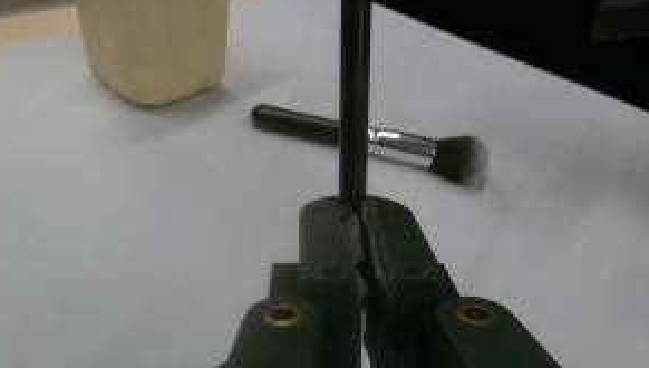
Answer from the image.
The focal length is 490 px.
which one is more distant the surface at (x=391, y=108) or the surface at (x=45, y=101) surface at (x=391, y=108)
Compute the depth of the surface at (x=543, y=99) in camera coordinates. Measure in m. 0.470
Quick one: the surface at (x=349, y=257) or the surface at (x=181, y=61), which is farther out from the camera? surface at (x=181, y=61)
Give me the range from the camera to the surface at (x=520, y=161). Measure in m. 0.372
